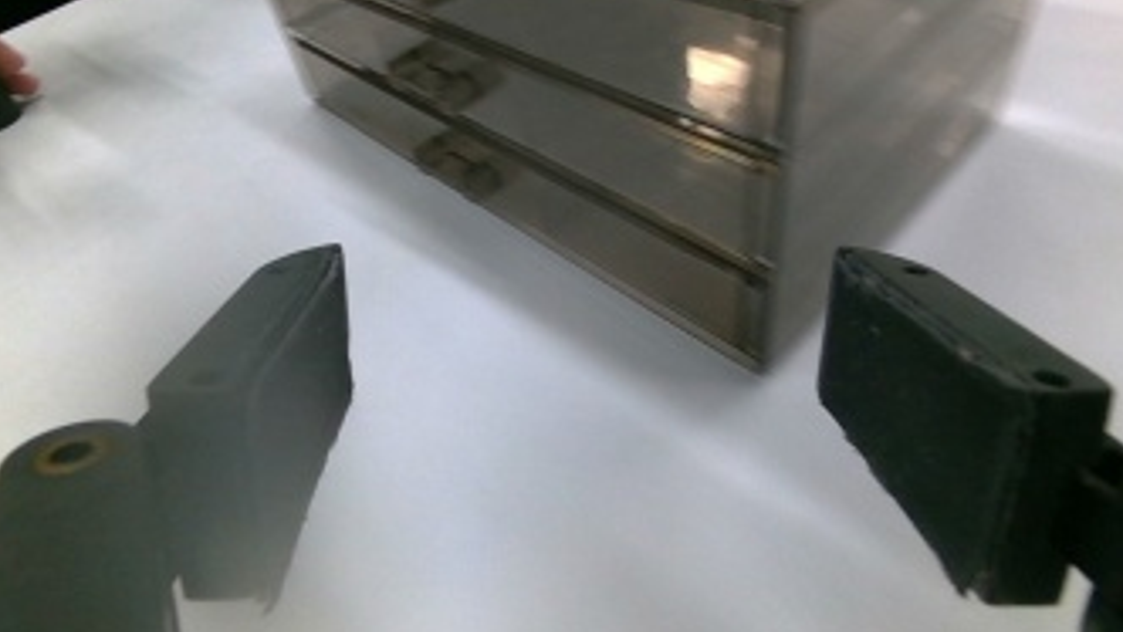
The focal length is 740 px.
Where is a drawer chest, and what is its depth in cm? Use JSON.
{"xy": [671, 35], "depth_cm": 14.6}
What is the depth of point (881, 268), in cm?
8.2
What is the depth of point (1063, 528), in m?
0.066
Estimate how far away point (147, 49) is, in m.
0.410
